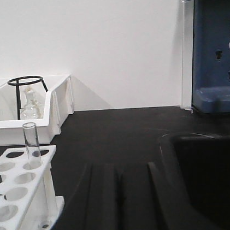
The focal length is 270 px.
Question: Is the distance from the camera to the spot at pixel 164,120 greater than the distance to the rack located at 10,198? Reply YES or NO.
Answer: YES

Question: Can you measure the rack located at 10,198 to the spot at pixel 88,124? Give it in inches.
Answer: roughly 16.6 inches

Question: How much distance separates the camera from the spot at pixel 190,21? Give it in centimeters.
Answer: roughly 68.2 centimeters

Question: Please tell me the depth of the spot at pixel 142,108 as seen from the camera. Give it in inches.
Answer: roughly 30.4 inches

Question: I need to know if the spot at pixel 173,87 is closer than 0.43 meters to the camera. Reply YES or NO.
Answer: NO

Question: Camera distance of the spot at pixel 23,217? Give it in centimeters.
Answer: roughly 25.4 centimeters

